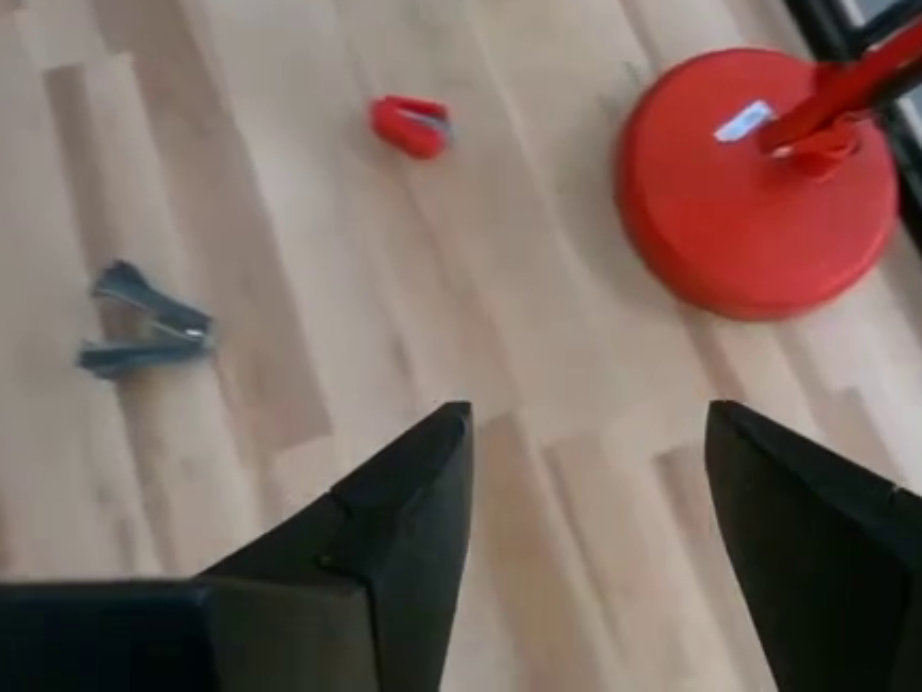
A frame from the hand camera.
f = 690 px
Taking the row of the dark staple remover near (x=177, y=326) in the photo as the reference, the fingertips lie below it.
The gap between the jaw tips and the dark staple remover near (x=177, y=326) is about 0.267m.
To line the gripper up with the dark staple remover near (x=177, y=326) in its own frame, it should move 0.174m to the left and 0.061m down.
